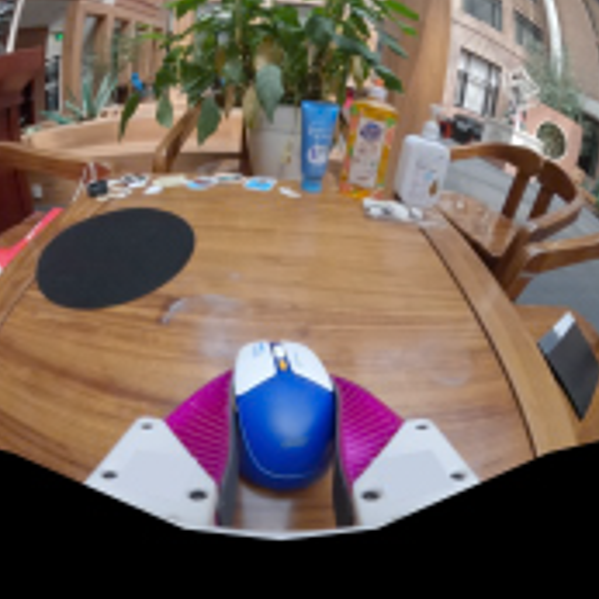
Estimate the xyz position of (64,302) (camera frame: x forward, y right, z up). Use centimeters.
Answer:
(23.6, -23.5, -1.1)

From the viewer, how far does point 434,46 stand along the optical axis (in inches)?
39.90

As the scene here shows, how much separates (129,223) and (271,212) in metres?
0.206

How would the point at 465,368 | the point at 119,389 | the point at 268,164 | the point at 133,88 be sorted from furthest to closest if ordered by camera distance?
1. the point at 133,88
2. the point at 268,164
3. the point at 465,368
4. the point at 119,389

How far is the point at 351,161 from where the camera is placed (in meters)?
0.473

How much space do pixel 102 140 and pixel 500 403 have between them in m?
2.498

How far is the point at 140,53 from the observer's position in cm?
394.5

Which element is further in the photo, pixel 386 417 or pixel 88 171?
pixel 88 171

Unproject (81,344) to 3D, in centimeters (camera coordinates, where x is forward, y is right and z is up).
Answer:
(21.0, -18.6, -4.5)

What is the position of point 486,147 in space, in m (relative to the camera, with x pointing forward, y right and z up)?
(1.094, 0.909, 0.684)

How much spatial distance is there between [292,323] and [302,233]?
16.3 cm

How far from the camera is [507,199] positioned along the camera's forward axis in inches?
44.94

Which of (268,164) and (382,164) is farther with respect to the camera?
(268,164)

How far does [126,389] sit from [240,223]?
27.1 cm

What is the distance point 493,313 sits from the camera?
0.311 meters

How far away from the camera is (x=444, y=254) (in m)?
0.396

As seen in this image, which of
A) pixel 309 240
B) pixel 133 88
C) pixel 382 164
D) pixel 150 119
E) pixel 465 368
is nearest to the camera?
pixel 465 368

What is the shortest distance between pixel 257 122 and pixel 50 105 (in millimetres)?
5827

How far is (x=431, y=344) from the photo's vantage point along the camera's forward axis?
10.60 inches

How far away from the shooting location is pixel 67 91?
292.9cm

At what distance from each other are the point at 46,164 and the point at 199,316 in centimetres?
78.2

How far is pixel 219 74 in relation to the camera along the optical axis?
0.692m

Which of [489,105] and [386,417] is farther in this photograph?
[489,105]
